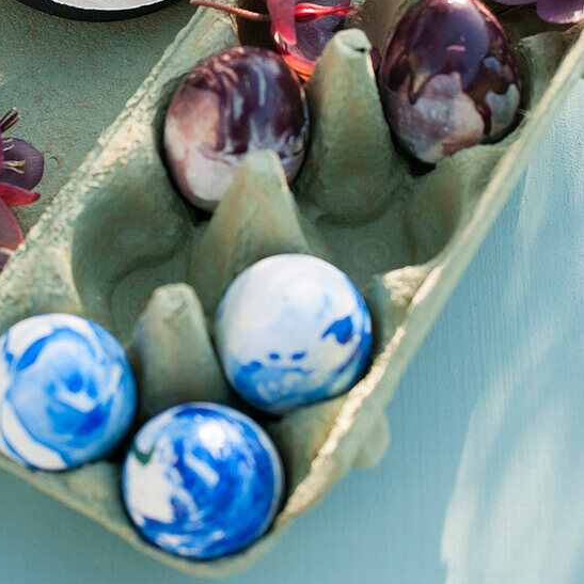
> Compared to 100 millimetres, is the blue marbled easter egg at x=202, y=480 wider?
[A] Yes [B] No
[B]
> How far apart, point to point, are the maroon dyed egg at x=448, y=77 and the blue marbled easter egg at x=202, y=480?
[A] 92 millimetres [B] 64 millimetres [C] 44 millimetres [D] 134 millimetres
[D]
